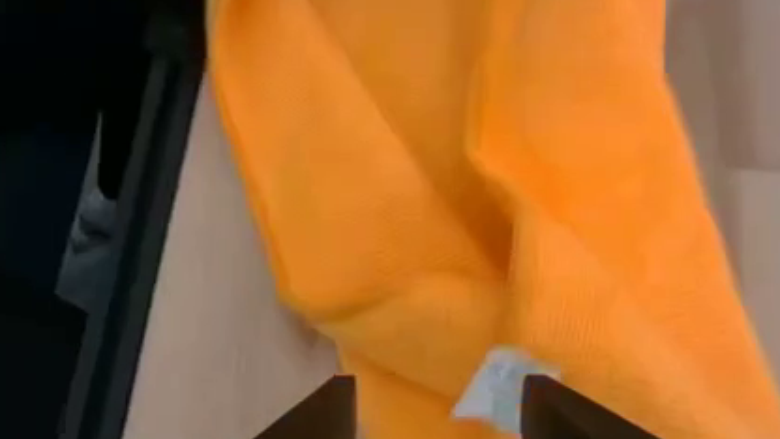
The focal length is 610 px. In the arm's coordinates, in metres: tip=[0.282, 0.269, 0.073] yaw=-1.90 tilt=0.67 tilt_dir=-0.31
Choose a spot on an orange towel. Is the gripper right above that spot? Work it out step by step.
Orange towel: at (443, 94)
Where the gripper would land: (432, 432)
Gap right in the picture ≈ 0.006 m
Gap up in the picture ≈ 0.116 m
Picture right, in the arm's axes = (cos(yaw), sin(yaw)) = (cos(-1.90), sin(-1.90)) = (-0.323, -0.946)
Picture up, in the arm's axes = (-sin(yaw), cos(yaw)) = (0.946, -0.323)
Move = gap right · picture right + gap up · picture up = 0.006 · (-0.323, -0.946) + 0.116 · (0.946, -0.323) = (0.108, -0.043) m
Goal = tip + move = (0.282, 0.269) + (0.108, -0.043) = (0.390, 0.226) m
Length of the move = √(0.108² + (-0.043)²) = 0.116 m
Lined up (within 0.02 m)? 0.116 ≥ 0.02, so no
